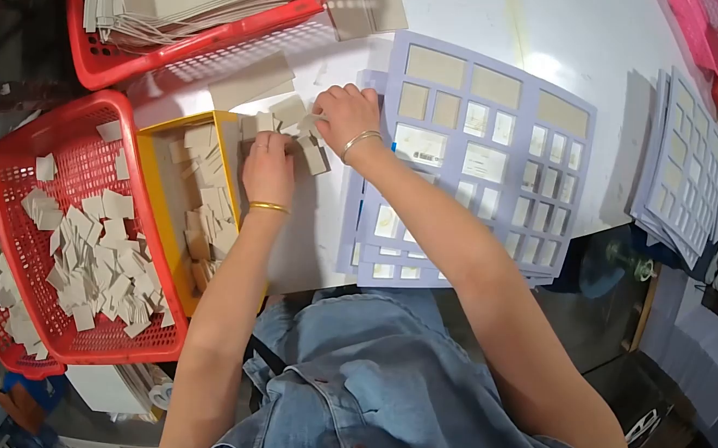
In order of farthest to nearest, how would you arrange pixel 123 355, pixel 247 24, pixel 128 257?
pixel 128 257, pixel 123 355, pixel 247 24

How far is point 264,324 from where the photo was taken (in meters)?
0.63

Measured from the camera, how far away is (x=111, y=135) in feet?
1.57

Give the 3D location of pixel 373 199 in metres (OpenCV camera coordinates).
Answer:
(0.023, -0.038, 0.539)

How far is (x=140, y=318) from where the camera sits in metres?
0.53

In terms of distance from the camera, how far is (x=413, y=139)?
1.674 ft

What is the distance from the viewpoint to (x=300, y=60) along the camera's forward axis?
1.609ft

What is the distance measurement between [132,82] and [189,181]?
0.752 feet

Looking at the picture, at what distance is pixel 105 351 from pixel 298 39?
2.171 feet

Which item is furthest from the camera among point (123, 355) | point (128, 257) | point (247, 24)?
point (128, 257)

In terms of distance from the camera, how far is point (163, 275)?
0.44 metres

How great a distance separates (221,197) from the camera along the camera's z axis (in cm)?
53.3

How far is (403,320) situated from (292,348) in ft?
0.54

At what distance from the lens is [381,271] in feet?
1.93

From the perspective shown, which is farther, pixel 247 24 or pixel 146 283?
pixel 146 283

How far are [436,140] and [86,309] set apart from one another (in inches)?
29.09

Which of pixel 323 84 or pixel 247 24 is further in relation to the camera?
pixel 323 84

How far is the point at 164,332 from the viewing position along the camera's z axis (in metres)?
0.52

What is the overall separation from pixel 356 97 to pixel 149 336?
1.802ft

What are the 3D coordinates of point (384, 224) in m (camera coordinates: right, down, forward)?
(0.042, 0.001, 0.546)

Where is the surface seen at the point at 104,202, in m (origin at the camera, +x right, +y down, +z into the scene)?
(-0.475, -0.040, 0.495)

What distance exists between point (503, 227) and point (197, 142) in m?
0.55
